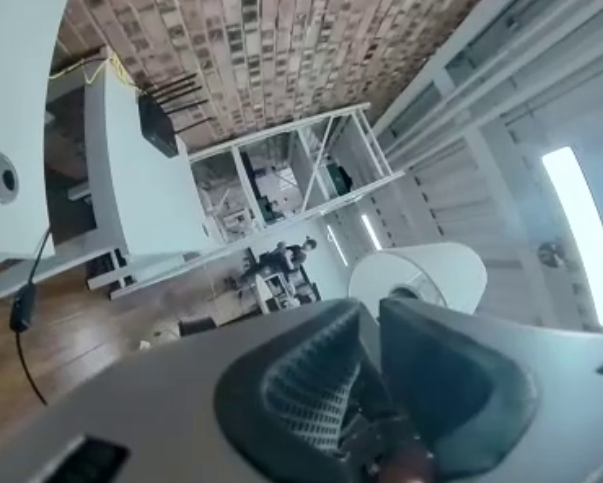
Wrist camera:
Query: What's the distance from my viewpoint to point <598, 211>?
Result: 73.8 centimeters.
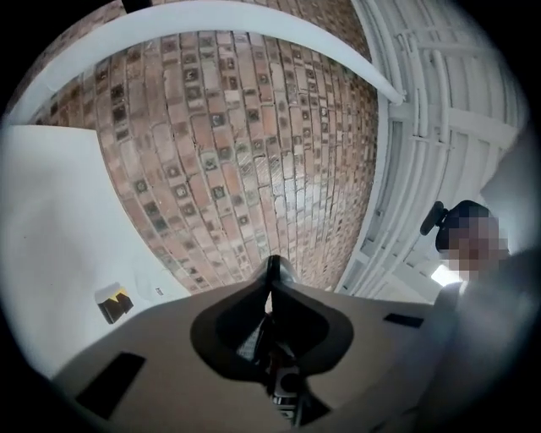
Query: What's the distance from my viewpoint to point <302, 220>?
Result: 80.6 centimeters.
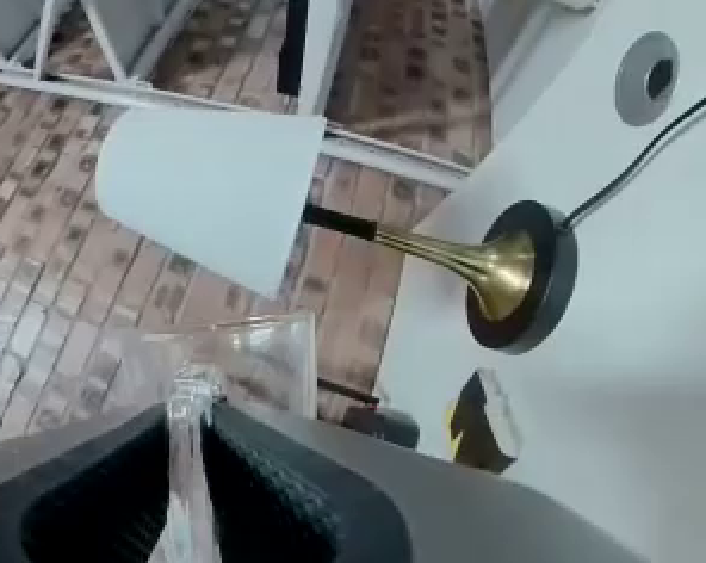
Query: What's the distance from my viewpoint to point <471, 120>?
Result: 96.4 centimeters.
